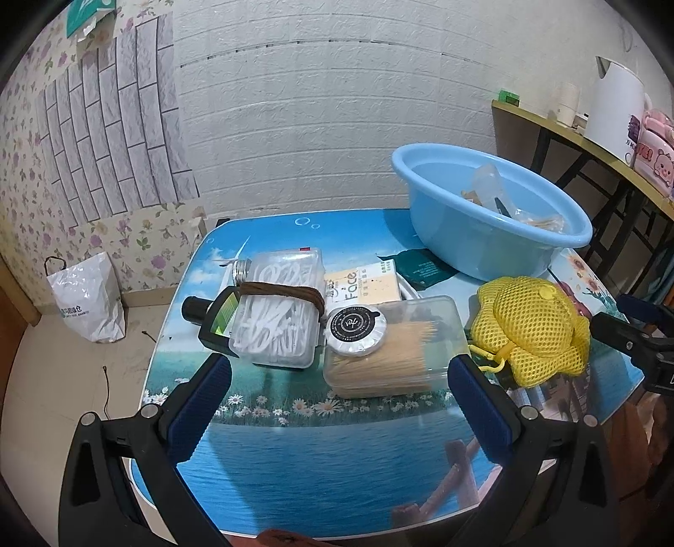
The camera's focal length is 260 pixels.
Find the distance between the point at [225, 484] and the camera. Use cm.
About 11.6 centimeters from the camera.

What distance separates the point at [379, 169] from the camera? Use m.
0.695 meters or so.

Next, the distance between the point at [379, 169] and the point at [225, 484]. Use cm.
Roughly 76.1 centimeters in a straight line.

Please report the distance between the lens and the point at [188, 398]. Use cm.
The point at [188, 398] sits about 7.0 centimeters away.

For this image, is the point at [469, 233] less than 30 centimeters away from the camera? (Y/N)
Y

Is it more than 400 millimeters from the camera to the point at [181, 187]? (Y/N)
Y

